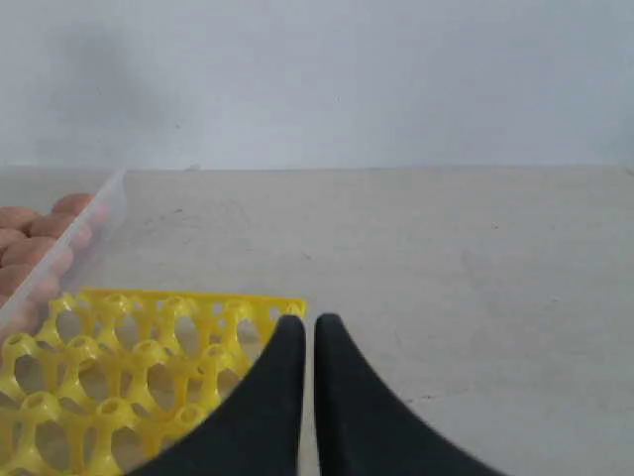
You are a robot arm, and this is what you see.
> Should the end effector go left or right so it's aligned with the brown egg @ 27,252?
left
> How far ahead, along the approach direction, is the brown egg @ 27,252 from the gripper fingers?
roughly 306 mm
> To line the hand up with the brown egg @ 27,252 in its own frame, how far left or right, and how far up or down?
255 mm left / 113 mm down
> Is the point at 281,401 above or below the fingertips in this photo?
below
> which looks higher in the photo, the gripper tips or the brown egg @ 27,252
the brown egg @ 27,252
